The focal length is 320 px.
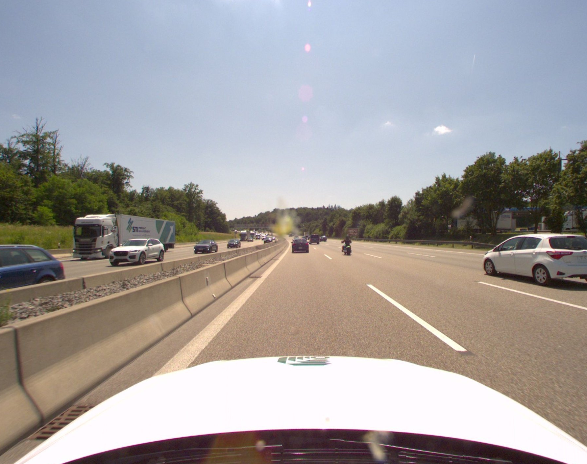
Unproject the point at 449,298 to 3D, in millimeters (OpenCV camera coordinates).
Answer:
(3724, 1568, 7540)

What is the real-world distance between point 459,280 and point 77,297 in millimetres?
10361

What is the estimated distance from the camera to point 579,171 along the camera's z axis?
28.4m

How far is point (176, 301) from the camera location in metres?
5.90

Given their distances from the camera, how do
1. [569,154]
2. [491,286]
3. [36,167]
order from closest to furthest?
1. [491,286]
2. [569,154]
3. [36,167]

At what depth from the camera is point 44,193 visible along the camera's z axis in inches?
2059

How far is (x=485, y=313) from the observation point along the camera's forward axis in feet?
19.5

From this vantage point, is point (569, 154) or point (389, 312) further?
point (569, 154)

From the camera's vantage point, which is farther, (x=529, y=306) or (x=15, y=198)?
(x=15, y=198)

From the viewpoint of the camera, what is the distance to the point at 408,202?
7245cm

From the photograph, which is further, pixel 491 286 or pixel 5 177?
pixel 5 177

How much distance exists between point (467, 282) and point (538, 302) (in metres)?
2.91

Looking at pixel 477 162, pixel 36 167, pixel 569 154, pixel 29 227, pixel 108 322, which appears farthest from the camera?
pixel 36 167

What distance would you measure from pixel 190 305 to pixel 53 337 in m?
3.33

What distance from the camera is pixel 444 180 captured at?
2189 inches

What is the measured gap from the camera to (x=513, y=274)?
1026 centimetres

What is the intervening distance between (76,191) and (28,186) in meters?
6.37

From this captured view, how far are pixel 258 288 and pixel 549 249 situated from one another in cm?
839

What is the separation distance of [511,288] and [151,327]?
887cm

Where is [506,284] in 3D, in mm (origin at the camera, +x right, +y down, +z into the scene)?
(6321, 1527, 9296)

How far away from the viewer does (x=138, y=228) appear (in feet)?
109

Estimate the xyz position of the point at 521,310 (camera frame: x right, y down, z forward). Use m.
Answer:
(4.41, 1.50, 6.05)

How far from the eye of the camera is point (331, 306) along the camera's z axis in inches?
275
